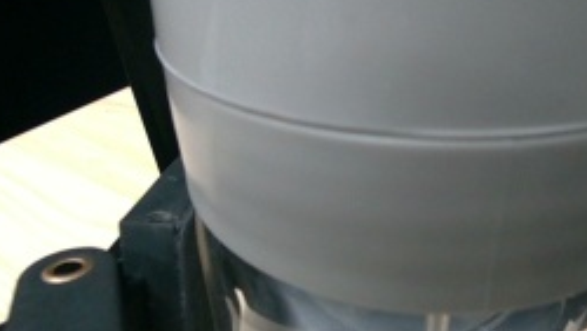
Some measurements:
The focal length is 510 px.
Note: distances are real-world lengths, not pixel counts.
I'd like to know the distance between the spot at pixel (31,247) and the spot at pixel (48,144).
=> 14.8 cm
Tell me if the spot at pixel (27,221) is nearer to the camera than 80 cm. Yes or no?
=> Yes
What depth does the camera see the spot at pixel (31,247) at?
=> 35.6 cm
Which would the camera see as farther away: the spot at pixel (62,294) or the spot at pixel (144,139)?
=> The spot at pixel (144,139)
Distance between the spot at pixel (62,294) and the spot at pixel (144,139) please
=> 41.4 cm
Work out how far the spot at pixel (186,322) is from the camera's viewpoint.
=> 8.0 cm
What's the camera depth reading for the spot at pixel (48,144)?
=> 47.7 cm
